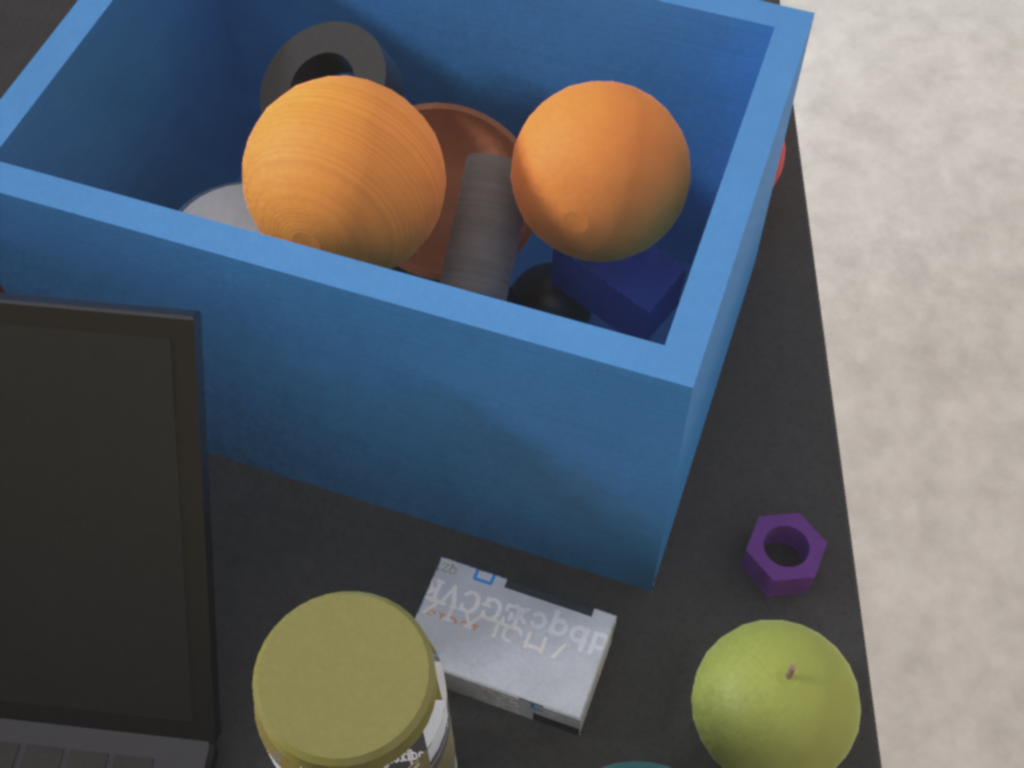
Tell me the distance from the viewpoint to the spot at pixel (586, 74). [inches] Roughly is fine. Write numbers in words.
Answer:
twenty-four inches
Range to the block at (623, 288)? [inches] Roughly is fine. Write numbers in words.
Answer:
twenty-three inches
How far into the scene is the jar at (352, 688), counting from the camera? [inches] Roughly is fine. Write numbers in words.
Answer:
sixteen inches
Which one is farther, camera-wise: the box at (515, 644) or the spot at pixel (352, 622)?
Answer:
the box at (515, 644)
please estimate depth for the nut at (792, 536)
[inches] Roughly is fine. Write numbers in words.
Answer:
twenty-three inches
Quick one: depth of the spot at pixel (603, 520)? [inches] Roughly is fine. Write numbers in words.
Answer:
twenty-one inches
